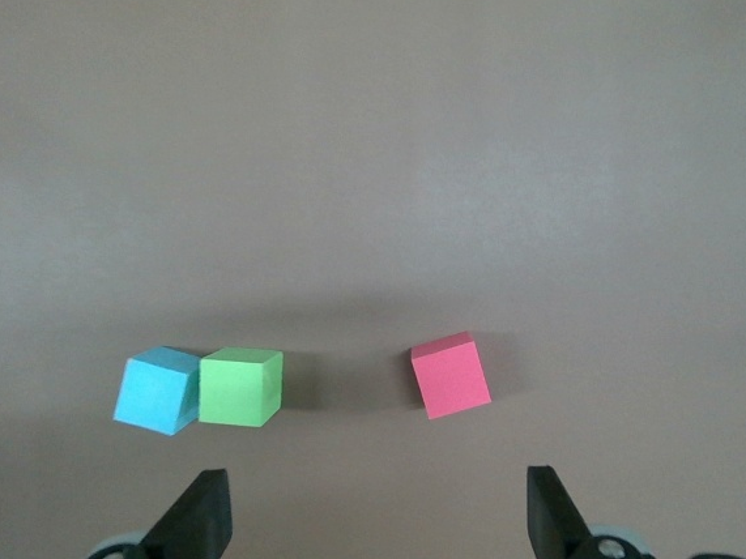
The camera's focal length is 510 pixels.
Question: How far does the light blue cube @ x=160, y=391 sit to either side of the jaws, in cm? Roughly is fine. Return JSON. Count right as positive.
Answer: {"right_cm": -22}

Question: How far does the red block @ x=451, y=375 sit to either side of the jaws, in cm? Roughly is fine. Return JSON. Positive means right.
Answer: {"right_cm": 5}

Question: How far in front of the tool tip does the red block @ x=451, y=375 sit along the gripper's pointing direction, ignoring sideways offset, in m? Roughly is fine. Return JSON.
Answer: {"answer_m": 0.29}

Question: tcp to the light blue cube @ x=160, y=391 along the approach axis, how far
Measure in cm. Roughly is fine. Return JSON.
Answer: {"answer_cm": 30}

